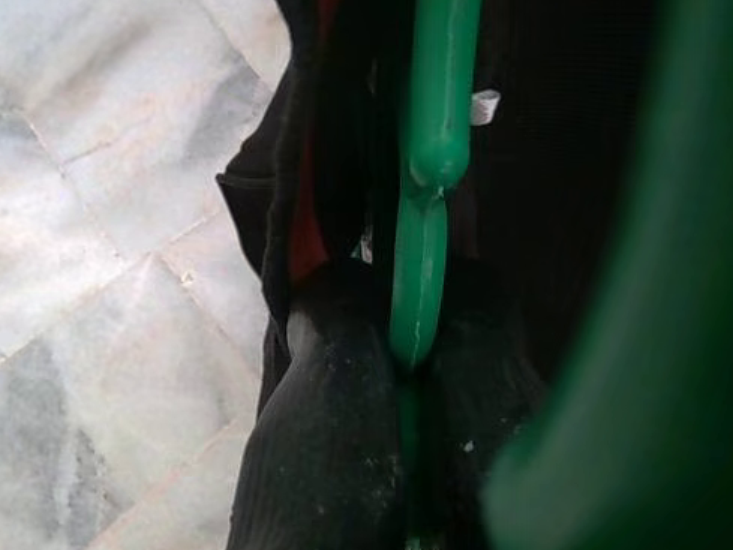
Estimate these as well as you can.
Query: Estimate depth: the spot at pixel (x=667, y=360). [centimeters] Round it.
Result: 10
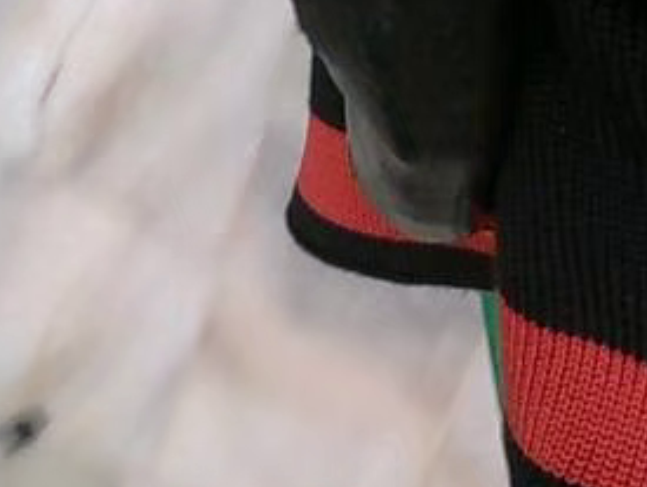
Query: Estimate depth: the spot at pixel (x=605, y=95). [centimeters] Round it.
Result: 6
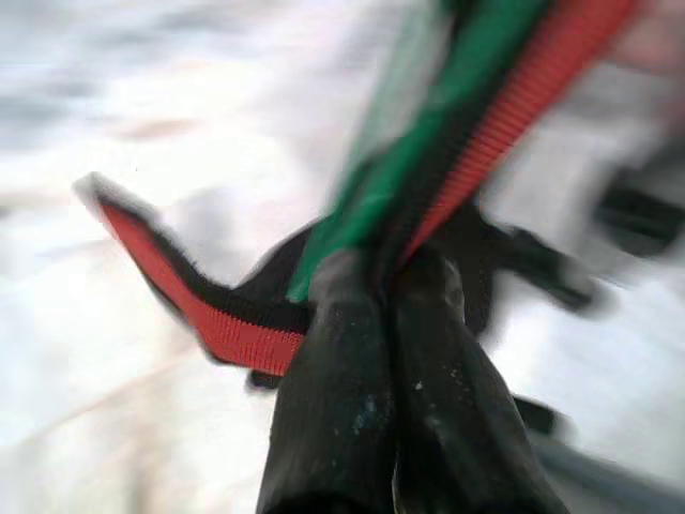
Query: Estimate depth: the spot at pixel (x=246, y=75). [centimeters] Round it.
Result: 80
